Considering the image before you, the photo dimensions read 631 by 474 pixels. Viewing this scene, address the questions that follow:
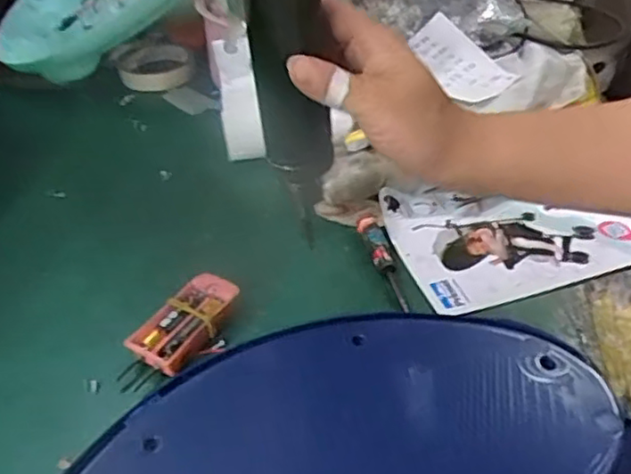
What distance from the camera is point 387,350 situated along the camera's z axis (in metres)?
0.318

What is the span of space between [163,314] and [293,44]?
196mm

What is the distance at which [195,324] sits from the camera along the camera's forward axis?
426 mm

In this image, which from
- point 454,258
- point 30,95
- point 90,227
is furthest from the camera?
point 30,95

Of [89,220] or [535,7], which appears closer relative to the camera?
[89,220]

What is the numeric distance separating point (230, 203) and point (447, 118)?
0.256m

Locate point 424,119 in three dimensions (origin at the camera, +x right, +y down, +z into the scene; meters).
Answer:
(0.056, -0.061, 0.336)

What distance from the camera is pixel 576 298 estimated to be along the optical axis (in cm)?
45.0

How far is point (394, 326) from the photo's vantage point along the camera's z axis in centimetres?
33.0

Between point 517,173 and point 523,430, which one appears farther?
point 517,173

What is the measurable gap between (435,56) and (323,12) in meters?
0.311

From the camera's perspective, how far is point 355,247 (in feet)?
1.609

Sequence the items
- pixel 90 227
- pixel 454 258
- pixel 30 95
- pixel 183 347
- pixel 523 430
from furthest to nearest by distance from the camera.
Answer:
1. pixel 30 95
2. pixel 90 227
3. pixel 454 258
4. pixel 183 347
5. pixel 523 430

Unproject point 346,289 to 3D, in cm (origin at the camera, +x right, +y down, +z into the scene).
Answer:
(2.2, 3.8, 46.7)

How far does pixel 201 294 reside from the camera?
44.6 cm

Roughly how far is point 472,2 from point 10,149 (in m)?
0.480

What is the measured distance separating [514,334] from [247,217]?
268 mm

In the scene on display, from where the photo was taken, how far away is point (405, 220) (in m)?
0.517

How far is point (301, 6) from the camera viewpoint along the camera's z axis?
337 mm

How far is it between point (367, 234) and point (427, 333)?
0.565ft

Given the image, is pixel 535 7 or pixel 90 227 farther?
pixel 535 7

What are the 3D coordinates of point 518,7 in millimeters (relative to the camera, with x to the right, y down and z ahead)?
(220, -249, 706)

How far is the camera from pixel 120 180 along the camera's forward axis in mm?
577
